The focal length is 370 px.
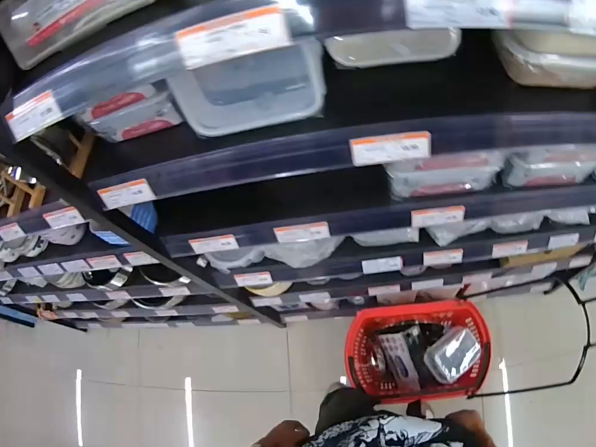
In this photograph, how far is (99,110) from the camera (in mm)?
447

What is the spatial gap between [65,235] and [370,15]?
0.85 meters

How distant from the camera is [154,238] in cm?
69.2

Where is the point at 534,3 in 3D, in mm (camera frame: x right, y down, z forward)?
(196, -194, 222)

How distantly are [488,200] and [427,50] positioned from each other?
31.7 centimetres

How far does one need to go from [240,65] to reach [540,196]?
0.61 meters

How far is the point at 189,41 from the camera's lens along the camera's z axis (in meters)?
0.28

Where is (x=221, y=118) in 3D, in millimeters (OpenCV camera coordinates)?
(-104, -141, 468)

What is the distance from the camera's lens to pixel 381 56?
447mm

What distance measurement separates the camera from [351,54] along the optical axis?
45.2 cm

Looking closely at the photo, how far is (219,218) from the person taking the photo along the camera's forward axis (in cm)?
77.6

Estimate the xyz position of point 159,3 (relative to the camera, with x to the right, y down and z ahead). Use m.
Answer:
(-0.155, -0.238, 0.323)

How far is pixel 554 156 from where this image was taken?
1.515 ft

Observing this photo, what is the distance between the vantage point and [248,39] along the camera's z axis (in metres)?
0.27

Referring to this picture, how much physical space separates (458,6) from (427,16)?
0.092 ft

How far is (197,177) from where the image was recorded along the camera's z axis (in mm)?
496
